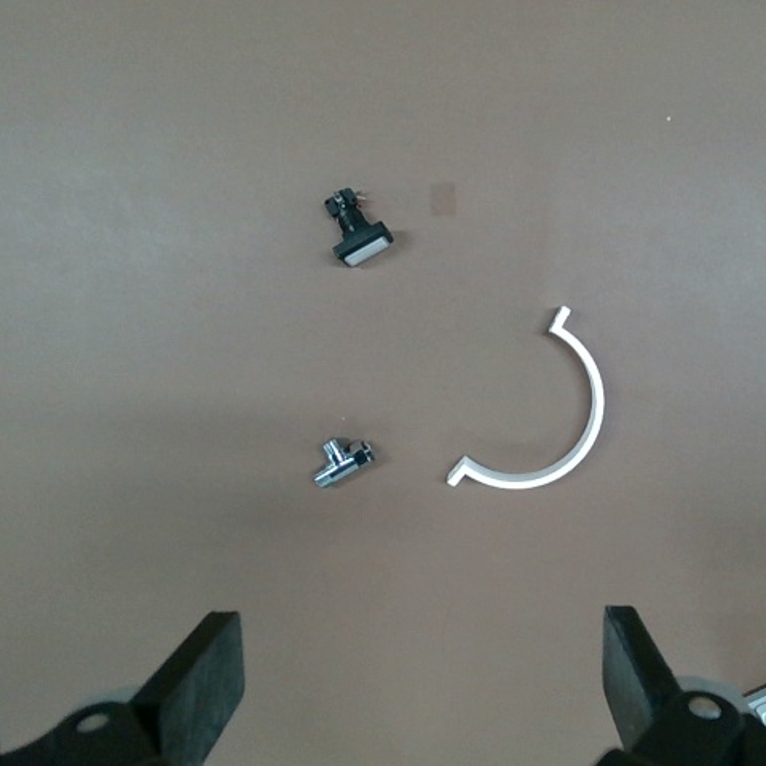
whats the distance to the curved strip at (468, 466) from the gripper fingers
41.5 cm
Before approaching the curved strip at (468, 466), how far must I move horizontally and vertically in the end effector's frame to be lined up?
right 1.3 cm and down 4.6 cm
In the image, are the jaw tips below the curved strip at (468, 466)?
yes
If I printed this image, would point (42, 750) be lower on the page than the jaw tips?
yes
